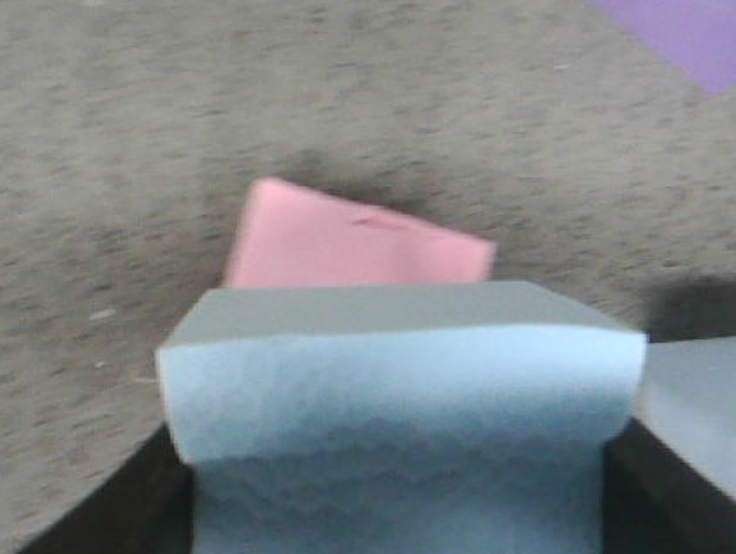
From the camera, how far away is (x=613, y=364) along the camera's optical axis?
104 mm

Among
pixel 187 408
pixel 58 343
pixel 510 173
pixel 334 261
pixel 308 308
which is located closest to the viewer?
pixel 187 408

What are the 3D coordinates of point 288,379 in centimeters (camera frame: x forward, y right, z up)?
(10.0, -0.9, -1.2)

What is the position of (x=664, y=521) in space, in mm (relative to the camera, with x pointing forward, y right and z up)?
(88, 30, -25)

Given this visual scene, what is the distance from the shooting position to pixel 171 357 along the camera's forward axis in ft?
0.323

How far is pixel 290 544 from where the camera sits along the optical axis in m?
0.104

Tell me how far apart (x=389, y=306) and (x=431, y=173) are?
0.545 ft

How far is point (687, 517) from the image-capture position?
87 mm

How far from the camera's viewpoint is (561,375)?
0.339 ft

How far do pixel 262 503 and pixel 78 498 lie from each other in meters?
0.171

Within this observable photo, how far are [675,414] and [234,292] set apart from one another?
17.4 cm

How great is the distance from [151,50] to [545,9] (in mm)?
132

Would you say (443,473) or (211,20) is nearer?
(443,473)

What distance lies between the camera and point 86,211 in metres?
0.262

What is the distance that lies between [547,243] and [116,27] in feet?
0.501

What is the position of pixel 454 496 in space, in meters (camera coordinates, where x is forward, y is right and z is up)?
(0.104, 0.010, -0.027)

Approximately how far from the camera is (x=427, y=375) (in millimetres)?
102

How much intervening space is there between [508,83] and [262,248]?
0.402 ft

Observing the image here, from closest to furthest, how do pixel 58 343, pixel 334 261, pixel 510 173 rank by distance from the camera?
pixel 334 261, pixel 58 343, pixel 510 173

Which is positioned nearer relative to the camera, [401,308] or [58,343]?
[401,308]

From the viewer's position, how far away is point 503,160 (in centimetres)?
28.6

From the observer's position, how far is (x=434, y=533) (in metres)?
0.105
